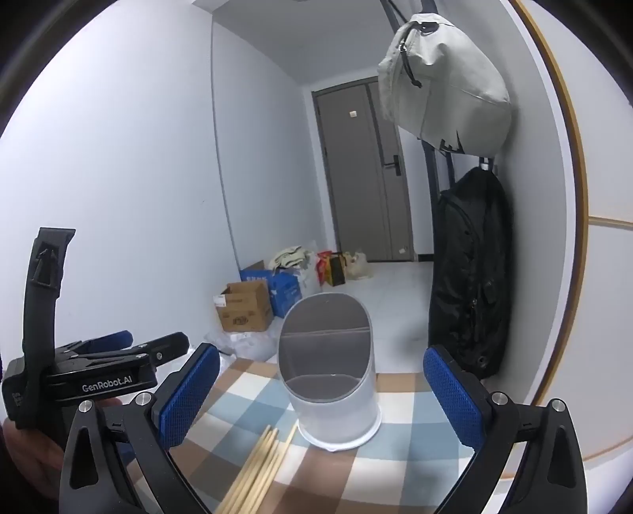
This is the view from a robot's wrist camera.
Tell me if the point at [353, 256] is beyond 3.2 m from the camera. no
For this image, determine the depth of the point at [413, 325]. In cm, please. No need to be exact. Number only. 126
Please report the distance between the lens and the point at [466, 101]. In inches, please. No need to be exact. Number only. 9
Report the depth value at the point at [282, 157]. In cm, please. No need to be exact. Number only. 190
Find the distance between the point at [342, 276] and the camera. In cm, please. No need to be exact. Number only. 206
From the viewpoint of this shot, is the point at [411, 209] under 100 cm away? no
